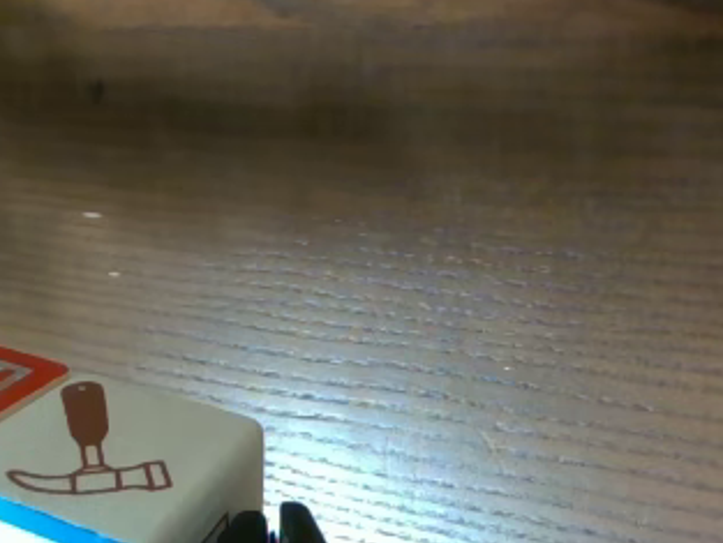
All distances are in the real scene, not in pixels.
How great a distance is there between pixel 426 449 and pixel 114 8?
142 mm

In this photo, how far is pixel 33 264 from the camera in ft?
0.677

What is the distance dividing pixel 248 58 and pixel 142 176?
42 mm

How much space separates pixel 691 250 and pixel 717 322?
16 millimetres

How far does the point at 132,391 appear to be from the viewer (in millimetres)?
99

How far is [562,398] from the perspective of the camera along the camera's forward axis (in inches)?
7.14

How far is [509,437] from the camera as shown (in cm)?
18.4

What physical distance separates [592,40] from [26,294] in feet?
0.531

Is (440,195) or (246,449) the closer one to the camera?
(246,449)

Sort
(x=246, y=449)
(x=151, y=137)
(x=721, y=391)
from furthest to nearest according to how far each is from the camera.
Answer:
(x=151, y=137), (x=721, y=391), (x=246, y=449)

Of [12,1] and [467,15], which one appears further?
[12,1]

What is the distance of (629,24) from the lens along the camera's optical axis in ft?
0.575

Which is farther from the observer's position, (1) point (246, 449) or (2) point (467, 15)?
(2) point (467, 15)

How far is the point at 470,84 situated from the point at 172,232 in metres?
0.084

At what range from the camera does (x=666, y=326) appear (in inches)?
6.96

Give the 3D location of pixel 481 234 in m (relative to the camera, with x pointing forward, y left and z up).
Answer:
(0.183, -0.027, 0.009)

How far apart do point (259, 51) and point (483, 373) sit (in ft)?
0.319

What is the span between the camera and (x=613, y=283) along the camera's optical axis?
178 millimetres

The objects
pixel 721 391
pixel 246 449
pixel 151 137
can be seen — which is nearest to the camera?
pixel 246 449

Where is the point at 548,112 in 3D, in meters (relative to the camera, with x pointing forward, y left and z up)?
(0.179, -0.041, 0.036)

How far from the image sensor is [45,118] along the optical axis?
0.203m

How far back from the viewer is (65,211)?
20.3 cm

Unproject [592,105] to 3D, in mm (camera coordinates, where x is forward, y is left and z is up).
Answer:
(177, -50, 37)
